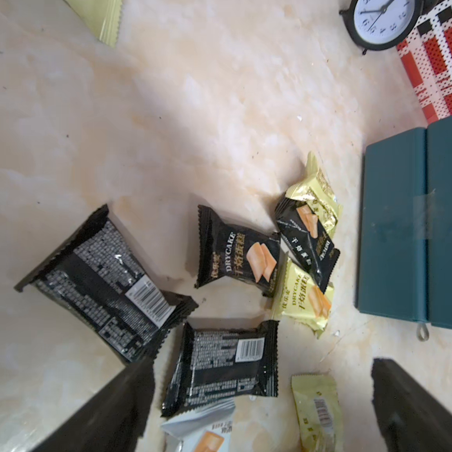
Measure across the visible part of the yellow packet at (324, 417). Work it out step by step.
True size ≈ 3.8 cm
Edge pixels: (299, 421), (341, 415)
Size in the image = √((341 − 299)² + (421 − 415)²) = 42 px
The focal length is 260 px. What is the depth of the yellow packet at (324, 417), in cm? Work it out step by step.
Distance = focal length × true size ÷ size in the image = 260 × 3.8 ÷ 42 = 23.5 cm
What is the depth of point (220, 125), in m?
0.22
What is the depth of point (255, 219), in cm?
23.3
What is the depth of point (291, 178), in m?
0.27
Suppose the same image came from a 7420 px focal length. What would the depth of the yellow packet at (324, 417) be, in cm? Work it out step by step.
Distance = focal length × true size ÷ size in the image = 7420 × 3.8 ÷ 42 = 671.3 cm
